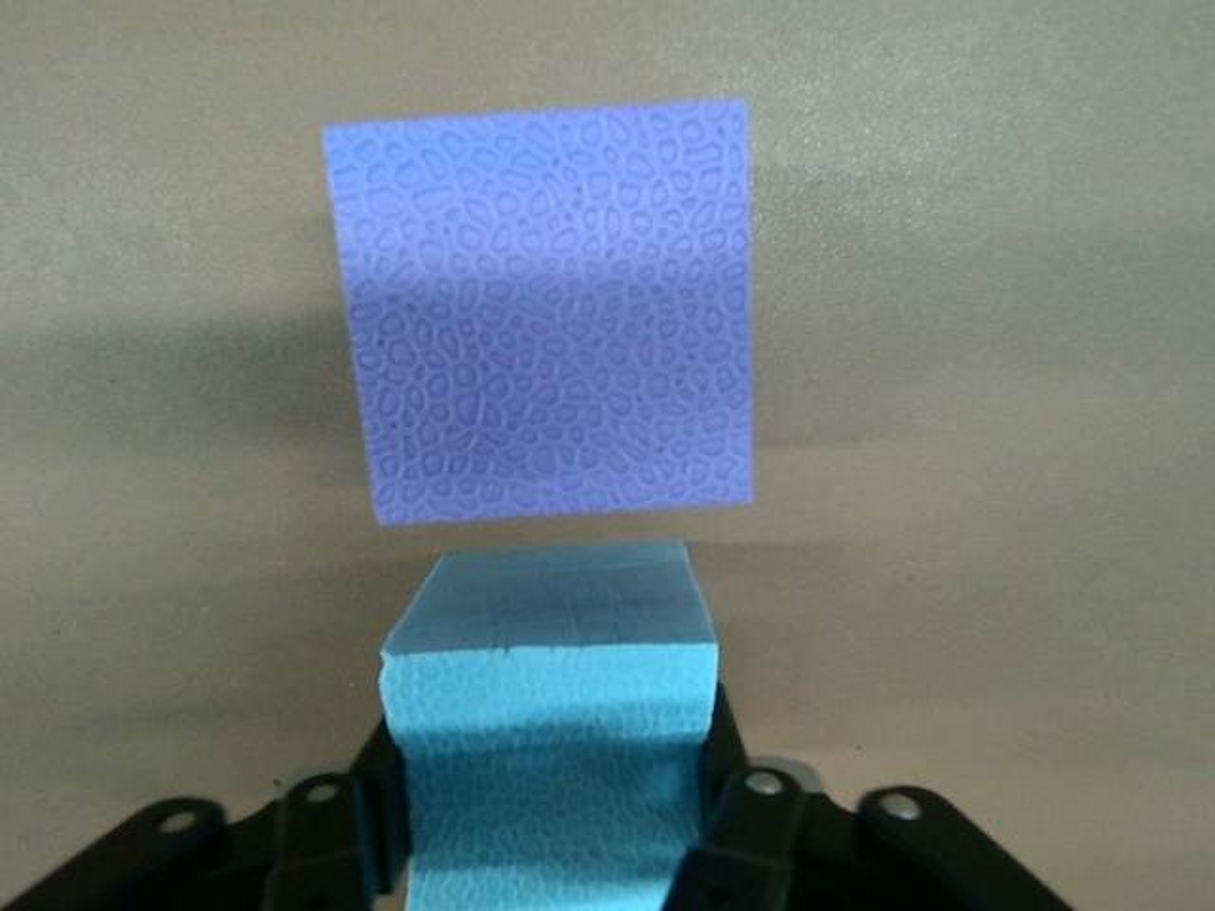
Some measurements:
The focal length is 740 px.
- the purple block at pixel (547, 316) how wide
I need it in millimetres. Answer in a sentence.
- My estimate is 57 millimetres.
- What distance separates the purple block at pixel (547, 316) from the camera, in millimetres? Tell me briefly.
- Around 103 millimetres.
